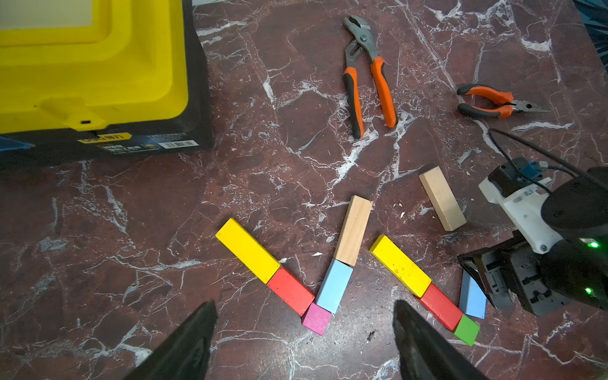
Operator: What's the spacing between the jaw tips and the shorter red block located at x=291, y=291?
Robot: About 20.2 centimetres.
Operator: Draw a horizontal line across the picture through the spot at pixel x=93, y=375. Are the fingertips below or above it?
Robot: Above.
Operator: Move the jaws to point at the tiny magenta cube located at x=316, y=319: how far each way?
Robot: Right by 1.7 centimetres, down by 18.1 centimetres.
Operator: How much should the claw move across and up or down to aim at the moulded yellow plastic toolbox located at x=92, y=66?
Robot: Left by 13.4 centimetres, up by 9.3 centimetres.
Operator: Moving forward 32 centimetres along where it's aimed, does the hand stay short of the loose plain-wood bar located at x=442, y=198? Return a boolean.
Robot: False
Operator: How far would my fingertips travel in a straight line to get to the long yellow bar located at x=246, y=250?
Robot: About 20.4 centimetres.
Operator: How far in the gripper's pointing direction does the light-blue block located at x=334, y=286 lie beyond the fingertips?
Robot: About 14.0 centimetres.
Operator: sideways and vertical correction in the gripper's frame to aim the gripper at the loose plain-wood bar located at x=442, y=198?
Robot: Right by 21.1 centimetres, down by 7.0 centimetres.
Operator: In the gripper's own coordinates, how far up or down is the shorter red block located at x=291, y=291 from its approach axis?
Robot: Down by 15.2 centimetres.
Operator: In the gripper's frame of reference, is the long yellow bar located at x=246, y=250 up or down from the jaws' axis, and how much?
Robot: Down by 10.8 centimetres.
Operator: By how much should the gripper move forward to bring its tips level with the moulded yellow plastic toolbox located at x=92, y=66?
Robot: About 9.2 centimetres.
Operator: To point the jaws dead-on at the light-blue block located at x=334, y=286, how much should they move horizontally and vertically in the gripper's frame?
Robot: Right by 4.3 centimetres, down by 15.2 centimetres.
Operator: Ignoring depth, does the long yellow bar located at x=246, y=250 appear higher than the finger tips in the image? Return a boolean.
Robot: True.
